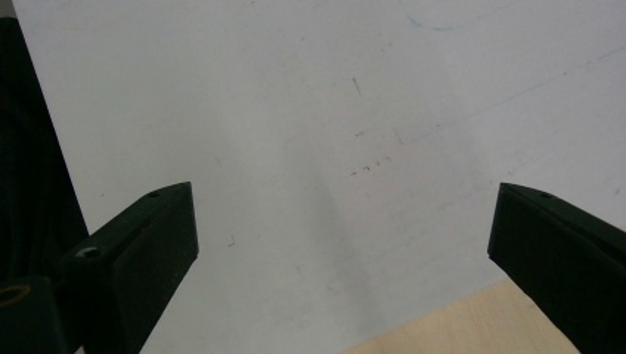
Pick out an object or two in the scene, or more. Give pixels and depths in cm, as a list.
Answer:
- white sheet [296,111]: 25.5 cm

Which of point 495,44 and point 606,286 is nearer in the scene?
point 606,286

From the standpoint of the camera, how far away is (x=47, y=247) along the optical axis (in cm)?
34.1

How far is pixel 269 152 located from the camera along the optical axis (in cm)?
25.1

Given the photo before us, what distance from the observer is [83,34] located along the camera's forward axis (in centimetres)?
26.5

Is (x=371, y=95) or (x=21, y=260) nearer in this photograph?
(x=371, y=95)

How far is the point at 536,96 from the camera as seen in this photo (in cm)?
25.4

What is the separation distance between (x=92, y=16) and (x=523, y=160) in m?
0.370

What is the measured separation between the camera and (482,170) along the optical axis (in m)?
0.248

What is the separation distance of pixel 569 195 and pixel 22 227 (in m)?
0.514

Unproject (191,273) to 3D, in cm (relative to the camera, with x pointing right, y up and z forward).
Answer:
(-9.1, -7.3, 24.0)

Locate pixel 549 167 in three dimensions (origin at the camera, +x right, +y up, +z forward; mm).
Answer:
(184, 7, 247)

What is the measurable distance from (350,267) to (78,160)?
22.9 centimetres

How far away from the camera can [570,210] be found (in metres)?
0.075

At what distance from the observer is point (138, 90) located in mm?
259

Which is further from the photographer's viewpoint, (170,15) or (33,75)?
(33,75)

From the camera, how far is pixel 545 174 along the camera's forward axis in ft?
0.809

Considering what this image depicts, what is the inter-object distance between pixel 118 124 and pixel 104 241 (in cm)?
22.9
